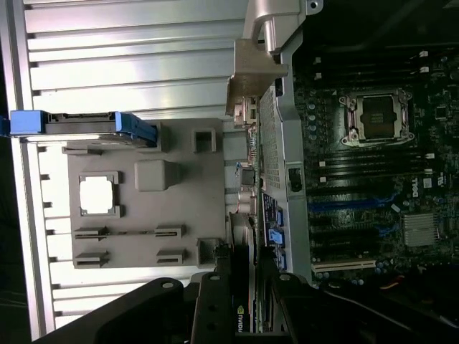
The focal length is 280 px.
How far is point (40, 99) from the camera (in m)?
0.40
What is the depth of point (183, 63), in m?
0.40
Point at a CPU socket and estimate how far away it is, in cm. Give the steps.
Location: (376, 114)
Endpoints: (346, 120), (407, 116)
Apparent span = √((407 − 346)² + (120 − 116)²) = 61 px
Real span ≈ 8.4 cm
Distance = focal length × real span / apparent span = 280 × 8.4 / 61 = 38.6 cm
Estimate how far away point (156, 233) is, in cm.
37.5
